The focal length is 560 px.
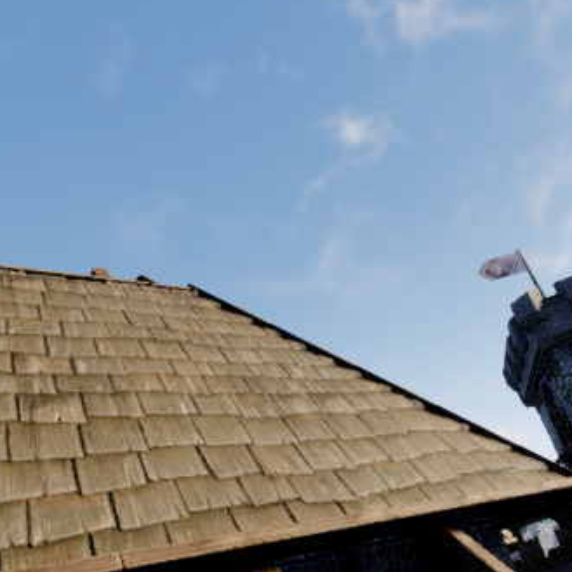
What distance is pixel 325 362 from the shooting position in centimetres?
528

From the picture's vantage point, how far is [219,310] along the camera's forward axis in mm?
5970

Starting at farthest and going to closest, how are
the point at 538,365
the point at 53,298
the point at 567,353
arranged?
the point at 538,365
the point at 567,353
the point at 53,298

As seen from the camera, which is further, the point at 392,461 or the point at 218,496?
the point at 392,461

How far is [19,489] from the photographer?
2758mm

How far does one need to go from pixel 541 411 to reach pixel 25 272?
35.3 m

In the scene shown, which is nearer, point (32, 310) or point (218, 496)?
point (218, 496)

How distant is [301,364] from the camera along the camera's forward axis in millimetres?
5089

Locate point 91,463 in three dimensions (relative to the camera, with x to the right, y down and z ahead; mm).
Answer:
(-999, 958, 3077)

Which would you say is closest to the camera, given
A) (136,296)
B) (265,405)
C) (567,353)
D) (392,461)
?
(392,461)

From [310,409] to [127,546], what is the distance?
194 centimetres

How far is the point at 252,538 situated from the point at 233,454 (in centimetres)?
78

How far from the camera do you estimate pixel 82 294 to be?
5.42 metres

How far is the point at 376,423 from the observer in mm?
4287

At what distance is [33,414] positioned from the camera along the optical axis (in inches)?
132

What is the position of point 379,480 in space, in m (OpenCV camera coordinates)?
(0.62, 1.28, 3.48)

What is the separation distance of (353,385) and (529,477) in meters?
1.67

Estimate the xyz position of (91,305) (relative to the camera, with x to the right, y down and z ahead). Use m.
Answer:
(-1.64, 0.21, 5.18)

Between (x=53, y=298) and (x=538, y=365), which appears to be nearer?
(x=53, y=298)

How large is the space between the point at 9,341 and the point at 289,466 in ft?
7.05

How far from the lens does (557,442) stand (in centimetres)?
3243

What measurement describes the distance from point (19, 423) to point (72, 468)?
495 millimetres

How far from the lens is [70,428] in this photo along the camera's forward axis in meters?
3.35
